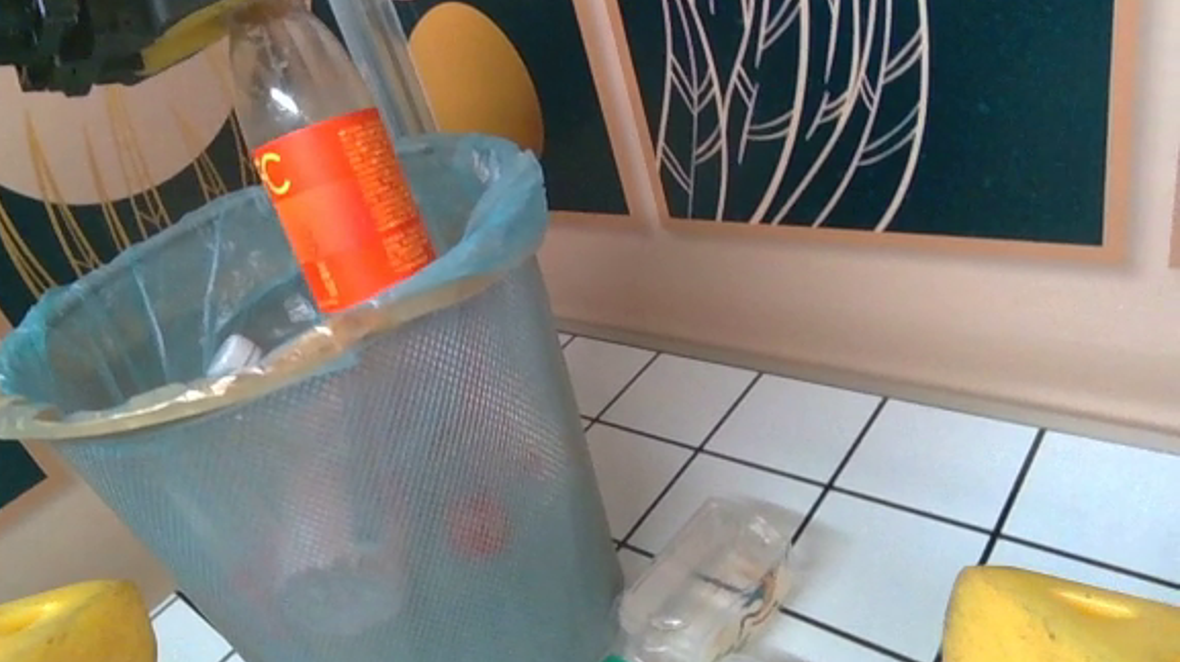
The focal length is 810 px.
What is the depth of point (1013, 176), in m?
0.484
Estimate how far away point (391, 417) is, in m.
0.306
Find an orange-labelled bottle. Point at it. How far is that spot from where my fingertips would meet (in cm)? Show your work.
Where the fingertips would meet: at (542, 618), depth ~ 9.3 cm
Orange-labelled bottle: at (328, 164), depth ~ 32.9 cm
Forward = object depth - fingertip depth = 32.9 - 9.3 = 23.6 cm
Right of the fingertips ~ -8.2 cm
Down from the fingertips ~ -9.8 cm
Total distance = sqrt(forward**2 + right**2 + down**2) = sqrt(23.6**2 + (-8.2)**2 + (-9.8)**2) = 26.8 cm
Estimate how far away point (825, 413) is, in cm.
58.9
